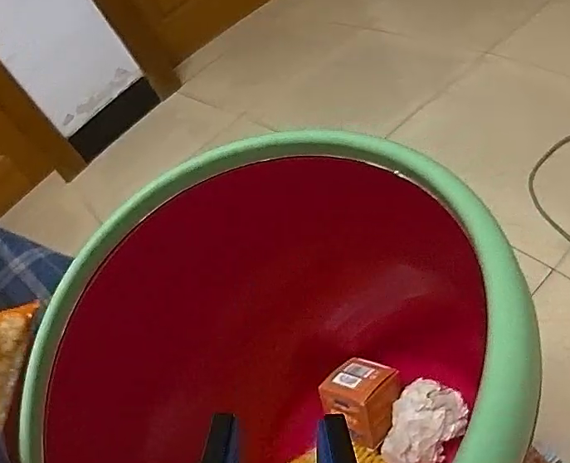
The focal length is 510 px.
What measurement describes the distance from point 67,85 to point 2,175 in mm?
473

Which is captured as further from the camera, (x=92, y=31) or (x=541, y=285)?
(x=92, y=31)

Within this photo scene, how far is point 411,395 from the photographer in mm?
351

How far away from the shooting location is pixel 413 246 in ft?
0.842

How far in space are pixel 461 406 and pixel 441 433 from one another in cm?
2.6

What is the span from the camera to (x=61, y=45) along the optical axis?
1526 millimetres

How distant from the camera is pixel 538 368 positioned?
130 mm

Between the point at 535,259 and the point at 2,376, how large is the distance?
784mm

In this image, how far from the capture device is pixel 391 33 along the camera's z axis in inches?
57.69

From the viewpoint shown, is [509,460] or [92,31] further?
[92,31]

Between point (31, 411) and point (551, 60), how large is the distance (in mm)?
1266

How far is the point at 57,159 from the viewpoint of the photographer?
1.686 m

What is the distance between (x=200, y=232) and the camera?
0.955 feet

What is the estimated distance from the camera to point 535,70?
3.556 feet

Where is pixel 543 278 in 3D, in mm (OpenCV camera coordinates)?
(404, 64, 727)

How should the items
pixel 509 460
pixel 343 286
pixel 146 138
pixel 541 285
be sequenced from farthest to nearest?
pixel 146 138 → pixel 541 285 → pixel 343 286 → pixel 509 460

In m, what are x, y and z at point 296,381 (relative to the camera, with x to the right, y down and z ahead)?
(0.009, 0.115, 0.384)

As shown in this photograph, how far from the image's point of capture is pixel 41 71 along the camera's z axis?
4.999 feet

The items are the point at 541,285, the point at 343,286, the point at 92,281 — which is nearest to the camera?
the point at 92,281

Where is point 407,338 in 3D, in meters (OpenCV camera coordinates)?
(0.088, 0.075, 0.355)

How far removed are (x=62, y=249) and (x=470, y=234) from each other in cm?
146.4

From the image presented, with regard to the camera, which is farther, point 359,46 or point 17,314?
point 359,46

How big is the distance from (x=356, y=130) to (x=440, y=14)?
1.947 feet
